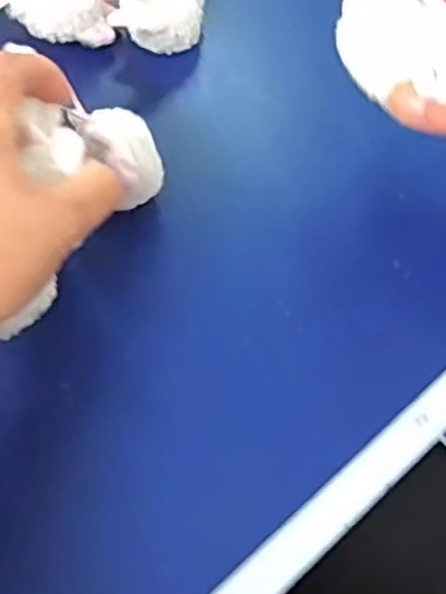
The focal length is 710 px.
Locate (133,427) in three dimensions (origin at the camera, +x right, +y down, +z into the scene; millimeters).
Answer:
(-48, 69, 380)

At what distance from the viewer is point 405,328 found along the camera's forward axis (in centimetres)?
41.2

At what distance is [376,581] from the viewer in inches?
15.77

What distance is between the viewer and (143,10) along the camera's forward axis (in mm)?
412

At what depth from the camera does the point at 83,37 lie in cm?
42.6

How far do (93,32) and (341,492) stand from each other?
11.89 inches

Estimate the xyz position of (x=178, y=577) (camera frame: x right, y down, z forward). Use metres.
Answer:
(-0.022, 0.143, 0.369)

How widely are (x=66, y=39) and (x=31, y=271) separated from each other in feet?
0.69

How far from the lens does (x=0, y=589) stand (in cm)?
33.3

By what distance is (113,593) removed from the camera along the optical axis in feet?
1.17

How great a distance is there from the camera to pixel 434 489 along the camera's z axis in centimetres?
39.8

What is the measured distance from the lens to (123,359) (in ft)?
1.25

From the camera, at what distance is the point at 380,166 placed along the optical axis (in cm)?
40.9

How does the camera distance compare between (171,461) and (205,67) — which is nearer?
(171,461)

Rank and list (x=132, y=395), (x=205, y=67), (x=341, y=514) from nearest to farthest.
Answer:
(x=341, y=514) → (x=132, y=395) → (x=205, y=67)

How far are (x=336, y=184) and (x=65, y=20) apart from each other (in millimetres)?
190

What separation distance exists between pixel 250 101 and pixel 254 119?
13mm

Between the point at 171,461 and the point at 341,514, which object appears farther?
the point at 171,461

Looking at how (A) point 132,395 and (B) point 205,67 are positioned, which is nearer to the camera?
(A) point 132,395

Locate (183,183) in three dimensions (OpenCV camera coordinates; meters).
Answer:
(-0.023, -0.066, 0.406)

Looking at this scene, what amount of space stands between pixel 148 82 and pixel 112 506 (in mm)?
249

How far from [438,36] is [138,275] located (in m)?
0.19

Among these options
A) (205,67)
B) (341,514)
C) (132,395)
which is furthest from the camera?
(205,67)
